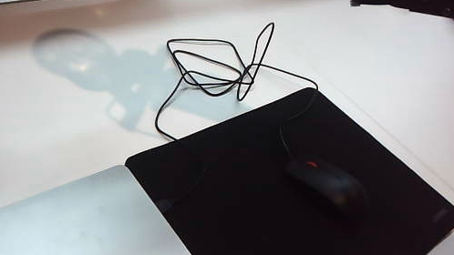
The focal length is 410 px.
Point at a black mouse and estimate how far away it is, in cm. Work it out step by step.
Pixel: (318, 174)
Edge pixels: (298, 159), (367, 210)
Size in pixels = √((367 − 298)² + (210 − 159)²) = 86 px
True size ≈ 10.2 cm
Depth = focal length × true size ÷ size in pixels = 410 × 10.2 ÷ 86 = 48.6 cm
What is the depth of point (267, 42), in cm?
73.7
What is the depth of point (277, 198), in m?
0.501
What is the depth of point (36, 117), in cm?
50.6
